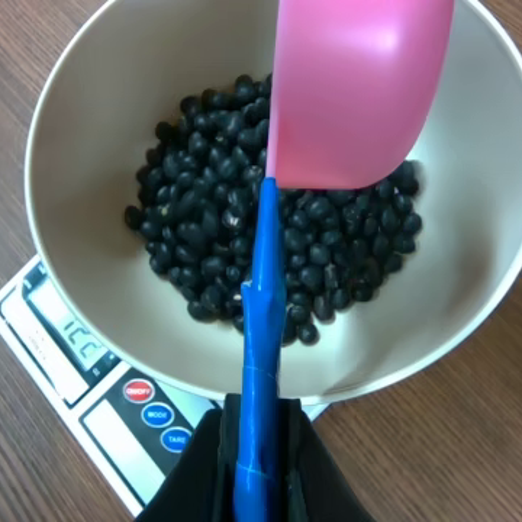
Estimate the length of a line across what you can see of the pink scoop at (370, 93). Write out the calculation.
Physical size ≈ 3.8 cm
Edge pixels: (272, 87), (433, 98)
Size in pixels = √((433 − 272)² + (98 − 87)²) = 161 px
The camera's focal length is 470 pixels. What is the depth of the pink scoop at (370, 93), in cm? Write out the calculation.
Distance from the camera = focal length × physical size / size in pixels = 470 × 3.8 / 161 = 11.1 cm
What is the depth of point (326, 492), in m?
0.062
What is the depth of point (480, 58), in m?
0.160
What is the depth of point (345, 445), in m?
0.220
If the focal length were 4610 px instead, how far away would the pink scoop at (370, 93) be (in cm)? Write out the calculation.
Distance from the camera = focal length × physical size / size in pixels = 4610 × 3.8 / 161 = 108.8 cm
